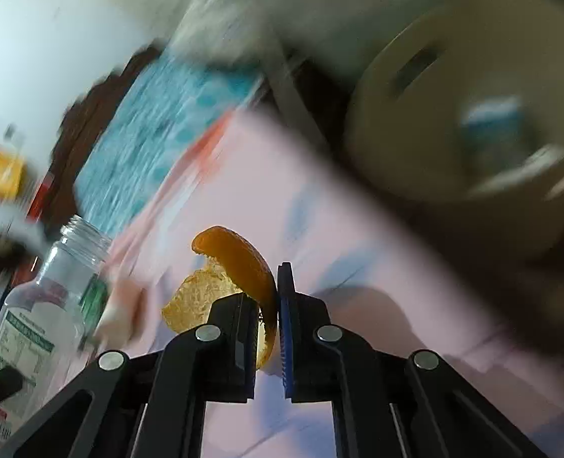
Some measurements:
### Looking at this photo, what's the depth of the spot at (29, 82) in centimeters?
155.8

### What's the straight distance from the spot at (371, 28) over to the spot at (455, 144) in centimeters?
17.4

### Find the depth of the spot at (371, 28). Give it in centimeters.
31.0

